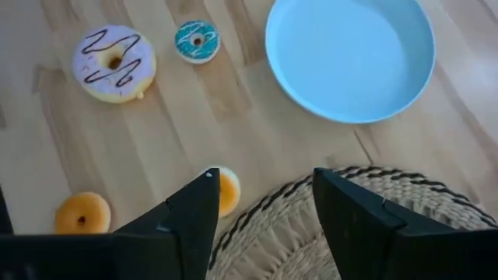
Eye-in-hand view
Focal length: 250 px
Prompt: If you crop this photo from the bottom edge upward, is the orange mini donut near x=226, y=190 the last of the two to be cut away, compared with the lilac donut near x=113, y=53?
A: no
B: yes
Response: A: no

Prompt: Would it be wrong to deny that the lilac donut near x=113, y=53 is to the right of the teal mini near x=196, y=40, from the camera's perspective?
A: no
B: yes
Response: A: no

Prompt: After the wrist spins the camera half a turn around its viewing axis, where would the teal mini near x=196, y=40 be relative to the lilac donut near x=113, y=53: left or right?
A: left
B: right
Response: A: left

